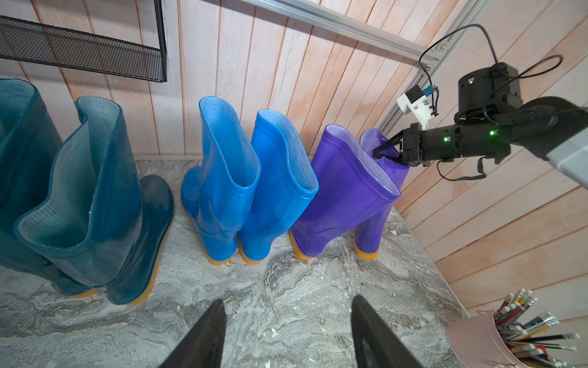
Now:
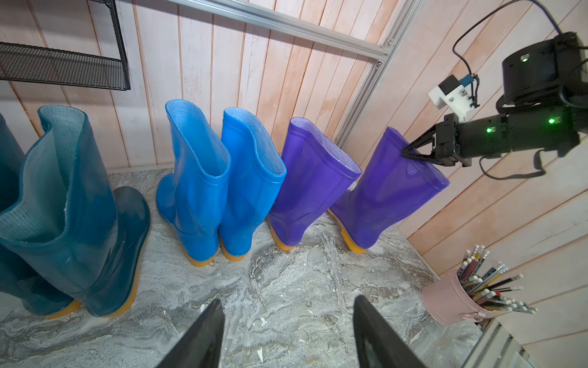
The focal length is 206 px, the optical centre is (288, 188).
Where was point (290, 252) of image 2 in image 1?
[307, 262]
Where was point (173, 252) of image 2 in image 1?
[192, 246]
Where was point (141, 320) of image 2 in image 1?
[155, 312]
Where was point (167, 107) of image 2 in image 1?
[200, 104]
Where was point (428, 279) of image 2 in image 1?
[455, 313]
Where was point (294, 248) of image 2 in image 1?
[313, 258]
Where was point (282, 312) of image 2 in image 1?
[294, 325]
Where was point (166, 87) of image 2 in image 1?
[201, 79]
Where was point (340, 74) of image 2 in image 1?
[381, 77]
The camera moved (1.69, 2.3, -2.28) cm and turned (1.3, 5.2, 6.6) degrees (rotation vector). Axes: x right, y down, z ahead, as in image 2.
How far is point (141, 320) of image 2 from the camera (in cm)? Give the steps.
Same point in image 1: (155, 312)
Lens distortion: small, but non-square pixels can throw off triangulation
Depth by eye ≈ 34.5 cm
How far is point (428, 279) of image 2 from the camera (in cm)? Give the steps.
Same point in image 1: (455, 313)
Lens distortion: small, but non-square pixels can throw off triangulation
Depth by eye ≈ 59.7 cm
